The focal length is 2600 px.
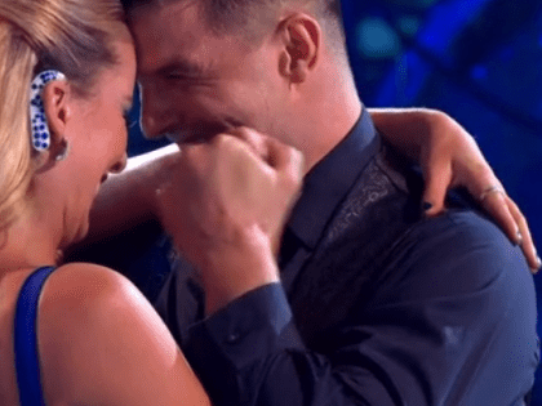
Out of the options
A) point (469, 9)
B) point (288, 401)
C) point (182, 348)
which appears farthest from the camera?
point (469, 9)

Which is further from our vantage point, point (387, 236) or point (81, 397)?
point (387, 236)

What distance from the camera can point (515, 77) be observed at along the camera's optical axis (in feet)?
30.9

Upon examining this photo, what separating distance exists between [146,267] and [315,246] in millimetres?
498

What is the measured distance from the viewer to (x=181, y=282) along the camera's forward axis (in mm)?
3444

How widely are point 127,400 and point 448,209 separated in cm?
66

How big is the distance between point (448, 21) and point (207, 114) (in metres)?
6.23

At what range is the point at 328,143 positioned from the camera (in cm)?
341

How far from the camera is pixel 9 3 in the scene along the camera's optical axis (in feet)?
9.46

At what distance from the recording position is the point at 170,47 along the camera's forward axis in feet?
10.7

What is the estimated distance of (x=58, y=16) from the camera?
2900 mm

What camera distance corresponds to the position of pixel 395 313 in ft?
9.61

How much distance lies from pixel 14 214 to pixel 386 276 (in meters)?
0.47

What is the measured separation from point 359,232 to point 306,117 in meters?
0.22

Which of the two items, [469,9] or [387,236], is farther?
[469,9]

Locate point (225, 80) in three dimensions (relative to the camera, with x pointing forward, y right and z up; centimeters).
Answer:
(336, -6, 16)

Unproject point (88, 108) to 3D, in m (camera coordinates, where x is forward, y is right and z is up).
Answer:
(2.96, -0.21, 0.11)

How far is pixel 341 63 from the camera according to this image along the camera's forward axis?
3.51m

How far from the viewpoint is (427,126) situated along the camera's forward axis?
11.5 ft

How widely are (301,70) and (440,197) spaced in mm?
304

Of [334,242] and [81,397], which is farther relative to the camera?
[334,242]

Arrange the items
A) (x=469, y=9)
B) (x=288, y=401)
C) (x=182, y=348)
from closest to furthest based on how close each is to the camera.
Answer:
1. (x=288, y=401)
2. (x=182, y=348)
3. (x=469, y=9)

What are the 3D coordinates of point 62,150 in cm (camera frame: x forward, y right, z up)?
(292, -23, 6)
